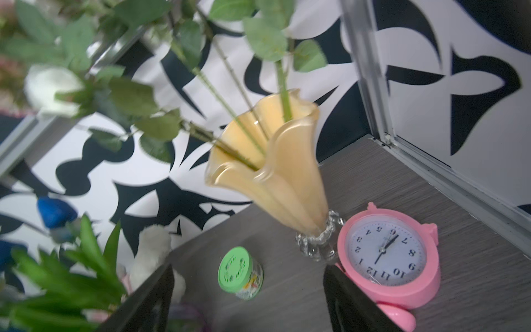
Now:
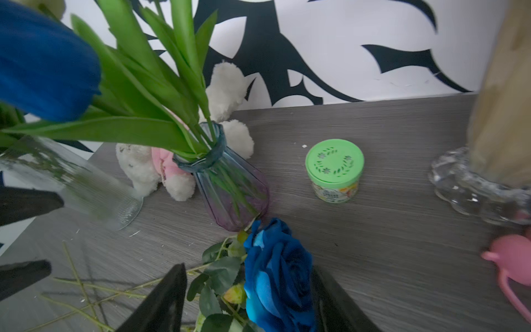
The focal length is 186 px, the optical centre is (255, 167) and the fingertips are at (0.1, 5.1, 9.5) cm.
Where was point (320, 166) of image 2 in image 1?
[227, 276]
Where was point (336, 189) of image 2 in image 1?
[242, 288]
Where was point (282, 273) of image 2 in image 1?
out of view
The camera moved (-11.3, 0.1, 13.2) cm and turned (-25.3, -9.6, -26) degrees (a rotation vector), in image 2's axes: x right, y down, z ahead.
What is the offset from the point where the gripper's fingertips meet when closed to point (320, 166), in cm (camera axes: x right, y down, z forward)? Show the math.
In image 1: (227, 276)
Lens distortion: small
With the camera's turn undone = (227, 276) rotated by (25.3, 9.6, 26) degrees = (238, 172)
Shift in x = 238 - 320 = -82 px
Pixels from centre = 238 - 255 = -17 px
Depth = (focal length · move right - pixels from centre · move ahead) / shift = (186 · (-11.3) - (-17) · 13.2) / (-82) = (-2101.8 - (-224.4)) / (-82) = -1877.4 / (-82) = 22.9 cm
Right of the camera = (x - centre x) · depth / focal length = (320 - 255) · 22.9 / 186 = 8.0 cm
Down from the camera = (y - centre y) · depth / focal length = (166 - 167) · 22.9 / 186 = -0.1 cm
Offset = (right, down, depth) - fingertips = (8.0, -0.1, 22.9) - (0.1, 5.1, 9.5) = (7.9, -5.2, 13.4) cm
Would closing now pinch that exact spot? no
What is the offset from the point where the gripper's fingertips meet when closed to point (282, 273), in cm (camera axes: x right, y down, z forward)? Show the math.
In image 1: out of view, so can't triangulate
Estimated depth ≈ 14.4 cm
Right of the camera ≈ 2.1 cm
Down from the camera ≈ 7.7 cm
Offset = (right, down, depth) - fingertips = (2.1, 7.7, 14.4) - (0.1, 5.1, 9.5) = (2.0, 2.6, 4.9) cm
Would closing now pinch that exact spot? no
